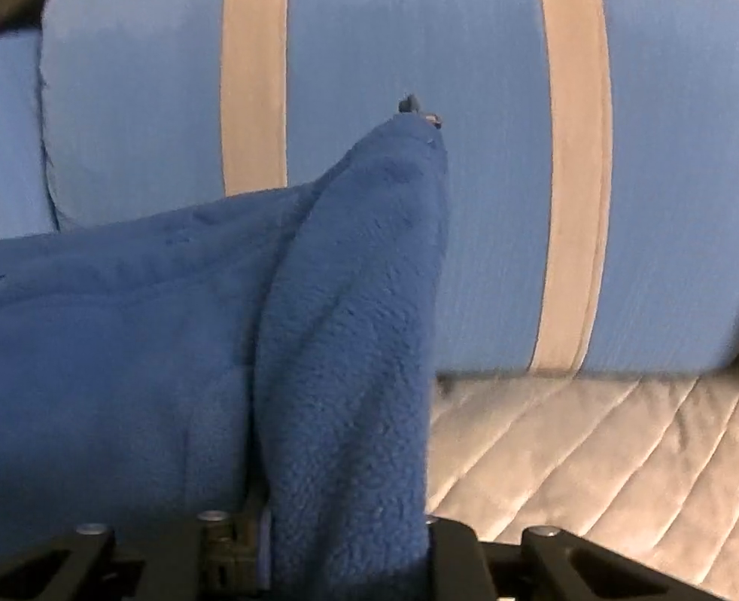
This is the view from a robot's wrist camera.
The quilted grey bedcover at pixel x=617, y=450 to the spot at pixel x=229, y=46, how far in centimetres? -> ~38.1 cm
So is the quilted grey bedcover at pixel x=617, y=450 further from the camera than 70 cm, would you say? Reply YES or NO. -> NO
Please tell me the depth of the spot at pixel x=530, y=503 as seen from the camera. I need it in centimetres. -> ~33.5 cm
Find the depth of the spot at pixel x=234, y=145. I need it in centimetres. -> ~35.3 cm
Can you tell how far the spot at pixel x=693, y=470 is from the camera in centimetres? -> ~35.5 cm
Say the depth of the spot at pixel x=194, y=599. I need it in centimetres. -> ~6.3 cm
